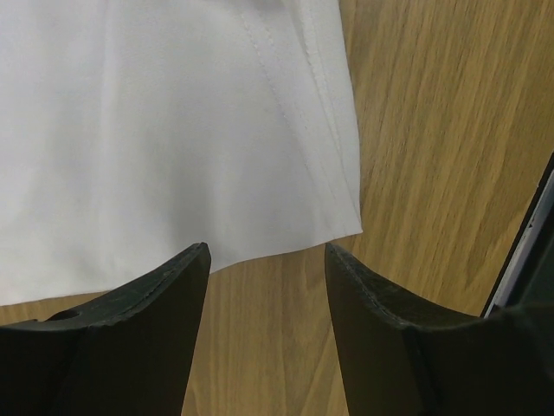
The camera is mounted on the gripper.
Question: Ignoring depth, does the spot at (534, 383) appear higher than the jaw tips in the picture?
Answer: No.

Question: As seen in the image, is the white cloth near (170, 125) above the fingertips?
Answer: Yes.

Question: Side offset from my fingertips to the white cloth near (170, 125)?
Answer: 4.3cm to the left, roughly.

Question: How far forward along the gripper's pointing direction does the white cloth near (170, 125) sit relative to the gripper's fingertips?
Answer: 4.5cm forward.

